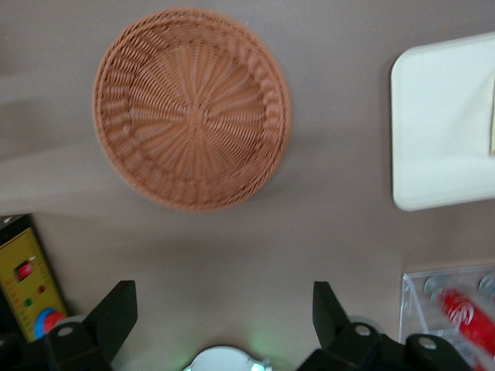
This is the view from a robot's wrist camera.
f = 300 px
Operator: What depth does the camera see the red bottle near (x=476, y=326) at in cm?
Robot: roughly 46.7 cm
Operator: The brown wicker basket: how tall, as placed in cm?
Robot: roughly 5.5 cm
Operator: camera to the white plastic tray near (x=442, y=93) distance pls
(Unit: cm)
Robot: roughly 47.2 cm
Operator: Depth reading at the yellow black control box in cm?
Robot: roughly 53.4 cm
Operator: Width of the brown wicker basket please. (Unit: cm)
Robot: roughly 28.9 cm
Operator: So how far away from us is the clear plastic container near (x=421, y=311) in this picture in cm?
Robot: roughly 58.9 cm
